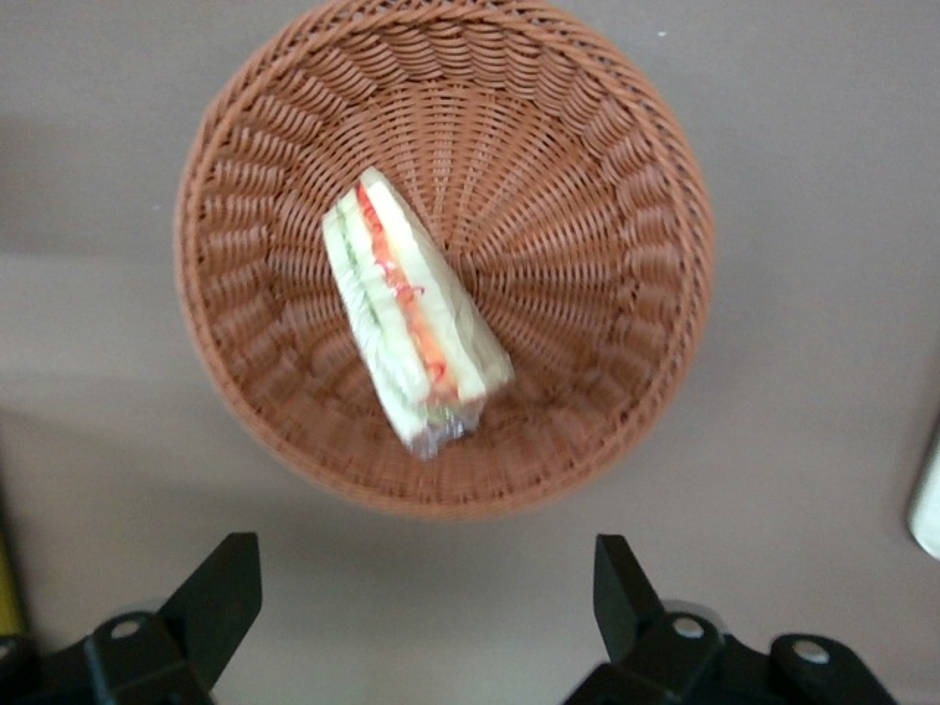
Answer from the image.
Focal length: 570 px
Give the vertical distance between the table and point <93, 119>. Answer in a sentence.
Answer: It's 0.0 inches up.
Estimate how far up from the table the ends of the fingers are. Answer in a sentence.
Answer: The drop is 8.8 inches.
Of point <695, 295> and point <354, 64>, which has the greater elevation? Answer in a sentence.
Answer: Point <695, 295> is higher.
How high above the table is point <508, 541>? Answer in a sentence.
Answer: Its height is 0.0 inches.
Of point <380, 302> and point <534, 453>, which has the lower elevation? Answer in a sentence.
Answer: Point <534, 453> is lower.
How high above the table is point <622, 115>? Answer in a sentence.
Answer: It's 2.0 inches up.
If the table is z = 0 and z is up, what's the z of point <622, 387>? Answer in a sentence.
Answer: It's 1.5 inches up.
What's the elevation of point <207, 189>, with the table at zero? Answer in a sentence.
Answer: Its height is 2.0 inches.
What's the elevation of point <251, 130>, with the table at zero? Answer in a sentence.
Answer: It's 1.5 inches up.
